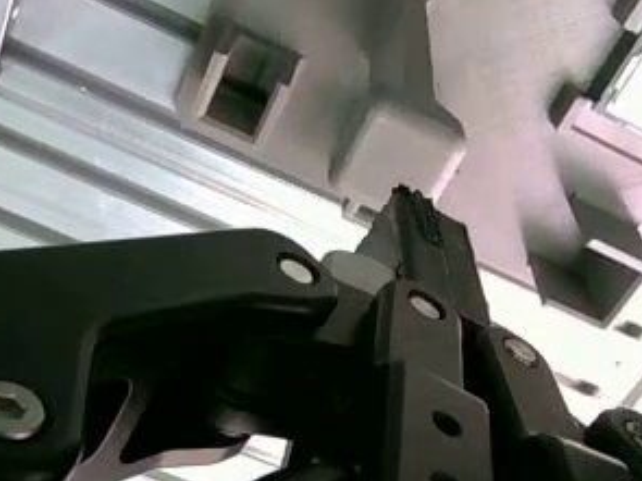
**How far is the spot at (x=149, y=79) from me, looking through this camera? A rough figure will do.**
Approx. 37 cm

**Say the depth of the spot at (x=414, y=368). A rough figure will do.**
Approx. 10 cm

**What is the direct line distance between the spot at (x=103, y=436) and the spot at (x=149, y=79)? A rough figure will do.**
Approx. 29 cm

**Nearer to camera: the spot at (x=355, y=270), or the spot at (x=529, y=423)?**
The spot at (x=529, y=423)

**Tell which is farther away: the spot at (x=449, y=386) or the spot at (x=532, y=105).**
The spot at (x=532, y=105)

**Find the distance between the spot at (x=103, y=436) and the camera. A rough figure will do.**
Approx. 10 cm

**What's the length of the vector from the spot at (x=449, y=386) to the spot at (x=355, y=270)? A rough figure will do.**
Approx. 4 cm

